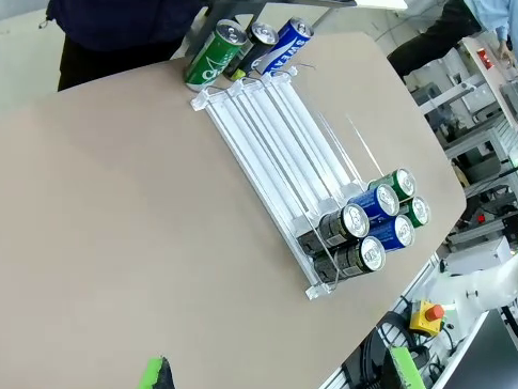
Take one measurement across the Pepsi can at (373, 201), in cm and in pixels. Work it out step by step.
Actual size ~ 5.3 cm
Edge pixels: (368, 189), (383, 220)
Apparent size = sqrt((383 - 368)**2 + (220 - 189)**2) = 34 px
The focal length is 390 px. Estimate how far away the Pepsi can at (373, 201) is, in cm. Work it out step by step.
Depth = focal length * actual size / apparent size = 390 * 5.3 / 34 = 60.8 cm
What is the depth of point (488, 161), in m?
2.457
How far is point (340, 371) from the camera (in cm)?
81.3
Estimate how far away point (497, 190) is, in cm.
240.8
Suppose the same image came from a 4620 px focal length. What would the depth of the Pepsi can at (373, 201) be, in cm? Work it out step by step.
Depth = focal length * actual size / apparent size = 4620 * 5.3 / 34 = 720.2 cm
